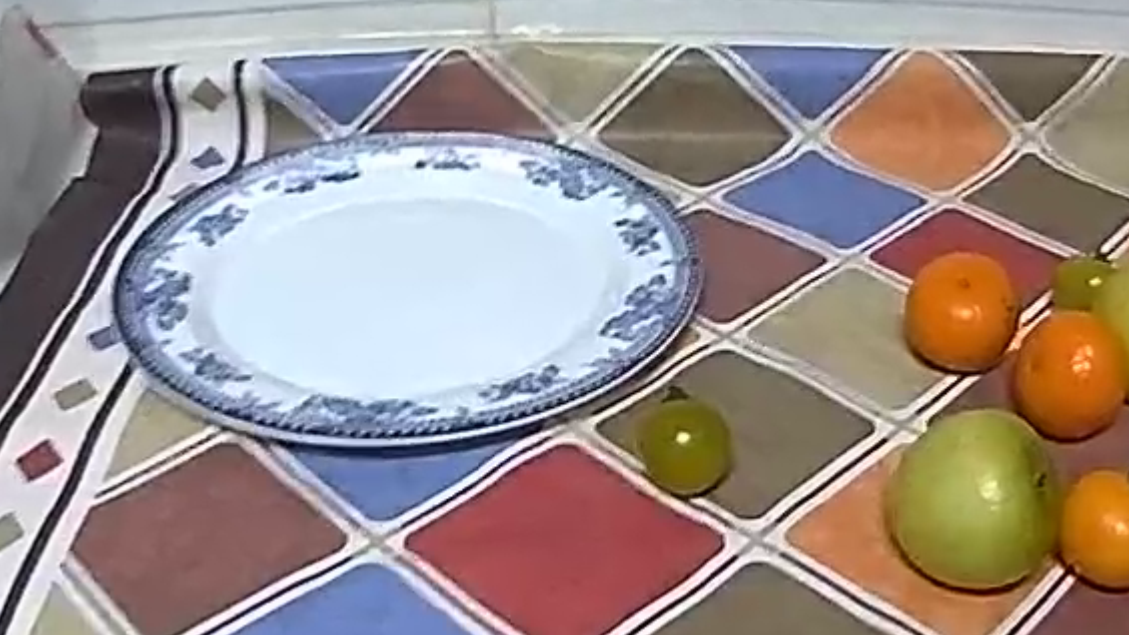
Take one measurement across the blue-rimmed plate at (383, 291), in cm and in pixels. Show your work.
True size: about 21.3 cm
Edge pixels: (119, 310), (696, 269)
Apparent size = sqrt((696 - 119)^2 + (310 - 269)^2) = 578 px
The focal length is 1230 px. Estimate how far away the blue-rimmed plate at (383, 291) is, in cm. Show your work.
Depth = focal length * true size / apparent size = 1230 * 21.3 / 578 = 45.3 cm
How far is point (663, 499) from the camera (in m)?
0.360
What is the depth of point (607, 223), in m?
0.485
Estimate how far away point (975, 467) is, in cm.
30.2
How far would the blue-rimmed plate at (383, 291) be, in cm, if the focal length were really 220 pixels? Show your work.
Depth = focal length * true size / apparent size = 220 * 21.3 / 578 = 8.1 cm
